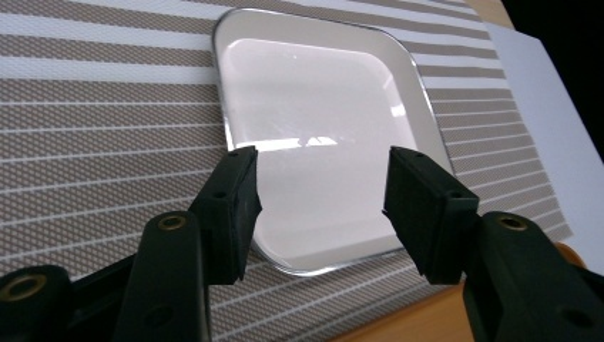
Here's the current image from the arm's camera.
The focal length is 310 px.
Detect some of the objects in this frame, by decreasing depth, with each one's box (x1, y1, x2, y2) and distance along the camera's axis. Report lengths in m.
1. white paper sheet: [487, 24, 604, 274], 0.334 m
2. white tray: [214, 10, 450, 275], 0.199 m
3. striped placemat: [0, 0, 570, 341], 0.144 m

